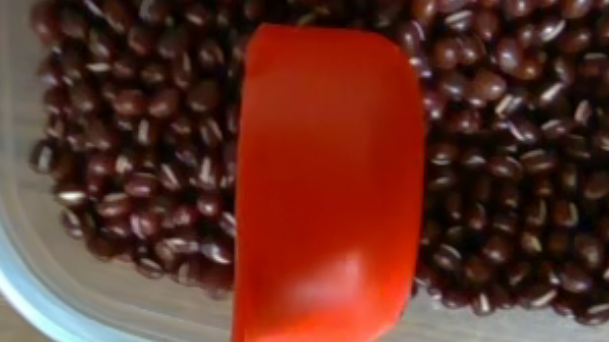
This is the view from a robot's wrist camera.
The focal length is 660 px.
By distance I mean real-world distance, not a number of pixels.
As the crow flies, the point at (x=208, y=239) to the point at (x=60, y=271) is 3.1 centimeters.
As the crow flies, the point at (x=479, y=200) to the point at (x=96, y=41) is 8.7 centimeters.
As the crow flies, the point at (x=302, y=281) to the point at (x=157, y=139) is 5.6 centimeters.
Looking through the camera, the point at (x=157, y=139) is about 13.8 centimeters away.
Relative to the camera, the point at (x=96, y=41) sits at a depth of 13.3 centimeters.
